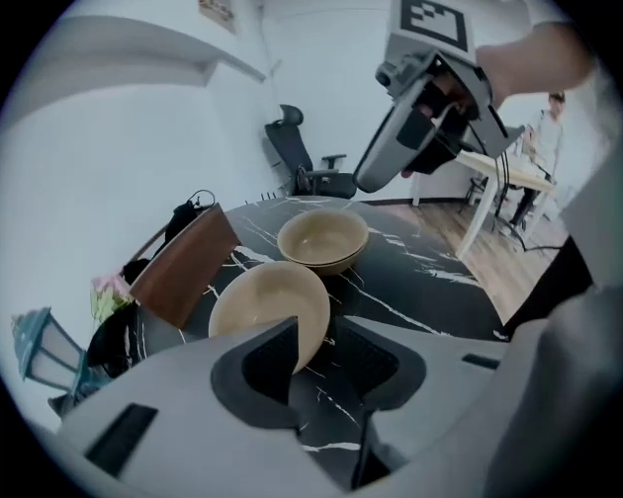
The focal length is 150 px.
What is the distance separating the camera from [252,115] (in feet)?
2.62

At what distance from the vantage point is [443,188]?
135.9 cm

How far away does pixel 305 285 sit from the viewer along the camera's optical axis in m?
0.15

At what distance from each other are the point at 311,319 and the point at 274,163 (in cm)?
125.6

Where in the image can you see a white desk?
[500,169]

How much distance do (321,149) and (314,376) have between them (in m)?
1.57

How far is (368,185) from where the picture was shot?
11.4 centimetres

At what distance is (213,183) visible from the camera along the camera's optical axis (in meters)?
0.65

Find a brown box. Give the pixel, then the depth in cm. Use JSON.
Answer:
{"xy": [183, 263], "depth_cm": 17.9}

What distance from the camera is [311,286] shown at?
0.14 m

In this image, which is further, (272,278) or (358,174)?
(272,278)

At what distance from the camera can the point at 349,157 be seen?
1.28 metres

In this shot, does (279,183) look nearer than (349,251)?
No

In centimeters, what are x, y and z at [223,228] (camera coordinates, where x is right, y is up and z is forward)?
(-16.4, 3.7, 25.5)

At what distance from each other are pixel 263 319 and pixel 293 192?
112.8 cm

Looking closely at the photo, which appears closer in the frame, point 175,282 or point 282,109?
point 175,282

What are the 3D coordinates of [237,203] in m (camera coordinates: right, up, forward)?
(-0.449, 0.279, 0.833)

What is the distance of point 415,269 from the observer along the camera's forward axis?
177 mm

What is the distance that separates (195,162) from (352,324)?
847 millimetres
